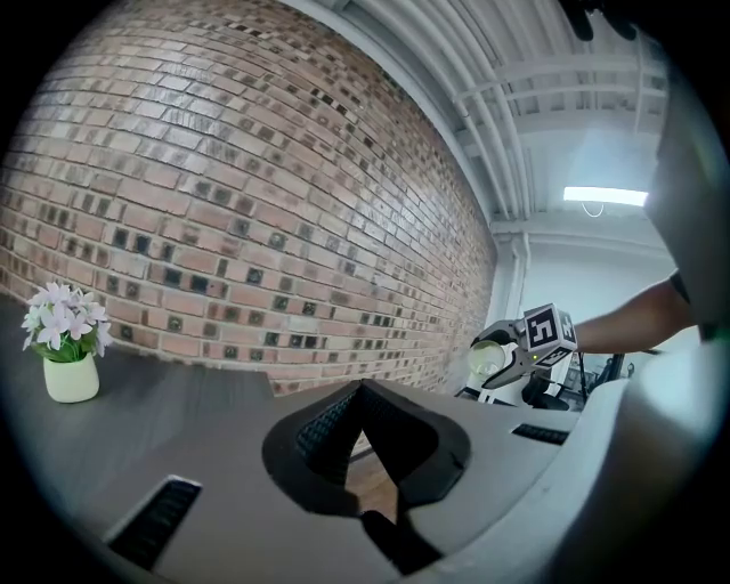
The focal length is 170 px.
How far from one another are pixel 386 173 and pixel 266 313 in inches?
29.73

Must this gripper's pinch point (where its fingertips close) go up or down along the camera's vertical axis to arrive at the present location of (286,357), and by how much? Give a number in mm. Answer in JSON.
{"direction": "down", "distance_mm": 180}

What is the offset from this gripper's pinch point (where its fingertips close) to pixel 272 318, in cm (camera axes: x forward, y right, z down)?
(38.6, -29.9, 3.7)

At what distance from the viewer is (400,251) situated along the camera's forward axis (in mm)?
833

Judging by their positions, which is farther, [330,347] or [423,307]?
[423,307]

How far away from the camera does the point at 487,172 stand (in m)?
1.443

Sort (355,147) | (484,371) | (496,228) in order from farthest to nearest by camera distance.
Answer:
(496,228)
(355,147)
(484,371)

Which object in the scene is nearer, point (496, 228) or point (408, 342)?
point (408, 342)

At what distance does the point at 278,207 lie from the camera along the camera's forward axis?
0.457 metres

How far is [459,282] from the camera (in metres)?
1.399

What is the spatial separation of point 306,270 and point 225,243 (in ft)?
0.837

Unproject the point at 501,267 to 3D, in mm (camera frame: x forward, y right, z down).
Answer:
(2478, 2320, -386)

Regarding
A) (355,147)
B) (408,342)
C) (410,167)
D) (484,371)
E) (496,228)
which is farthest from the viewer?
(496,228)

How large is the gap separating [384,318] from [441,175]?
106.6 centimetres

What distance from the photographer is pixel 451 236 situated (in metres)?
1.182

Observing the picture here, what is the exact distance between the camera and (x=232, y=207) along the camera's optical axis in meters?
0.375

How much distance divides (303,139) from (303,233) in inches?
13.11

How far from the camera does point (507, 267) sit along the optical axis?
241.9 centimetres

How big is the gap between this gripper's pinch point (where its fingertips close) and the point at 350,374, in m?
0.719

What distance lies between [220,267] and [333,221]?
1.267ft

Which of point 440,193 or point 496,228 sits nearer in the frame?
point 440,193

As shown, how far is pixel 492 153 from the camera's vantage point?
3.619 ft

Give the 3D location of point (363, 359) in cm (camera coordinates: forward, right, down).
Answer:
(77.7, -0.9, 32.9)

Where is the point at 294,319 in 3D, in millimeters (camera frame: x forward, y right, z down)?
(545, -234, 100)

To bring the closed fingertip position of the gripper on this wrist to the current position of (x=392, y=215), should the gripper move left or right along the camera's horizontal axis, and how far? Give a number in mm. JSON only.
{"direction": "right", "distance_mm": 122}

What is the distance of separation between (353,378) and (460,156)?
1.902 meters

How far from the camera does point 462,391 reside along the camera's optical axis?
2.420 m
